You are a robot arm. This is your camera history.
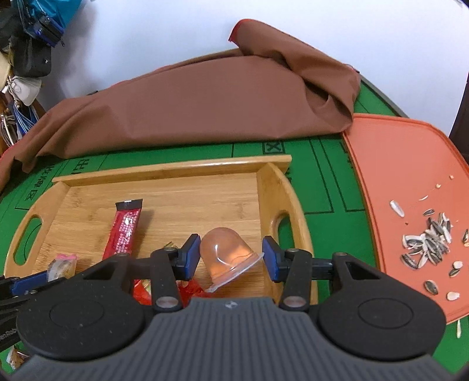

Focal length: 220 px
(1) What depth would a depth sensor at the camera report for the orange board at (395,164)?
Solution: 25.1cm
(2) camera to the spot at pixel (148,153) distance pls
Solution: 33.6cm
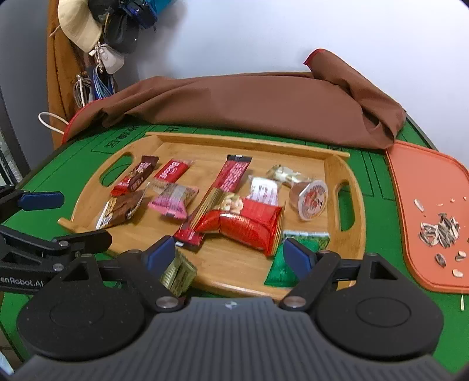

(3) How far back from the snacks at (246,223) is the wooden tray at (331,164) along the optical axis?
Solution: 10.4cm
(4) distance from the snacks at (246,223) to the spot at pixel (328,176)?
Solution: 16.6cm
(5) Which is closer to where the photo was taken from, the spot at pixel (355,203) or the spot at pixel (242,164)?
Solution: the spot at pixel (355,203)
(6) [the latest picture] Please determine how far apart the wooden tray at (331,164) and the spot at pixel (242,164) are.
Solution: 13.9cm
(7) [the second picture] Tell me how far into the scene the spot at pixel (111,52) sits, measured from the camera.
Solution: 62.0cm
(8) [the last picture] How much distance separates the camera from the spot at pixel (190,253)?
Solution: 21.7cm
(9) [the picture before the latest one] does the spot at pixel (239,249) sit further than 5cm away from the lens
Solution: yes
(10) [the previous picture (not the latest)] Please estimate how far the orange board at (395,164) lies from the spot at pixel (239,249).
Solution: 27.4cm
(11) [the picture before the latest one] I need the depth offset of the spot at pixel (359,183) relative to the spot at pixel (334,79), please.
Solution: -9.4cm
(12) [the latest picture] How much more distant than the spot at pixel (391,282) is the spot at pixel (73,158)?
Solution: 36.4cm
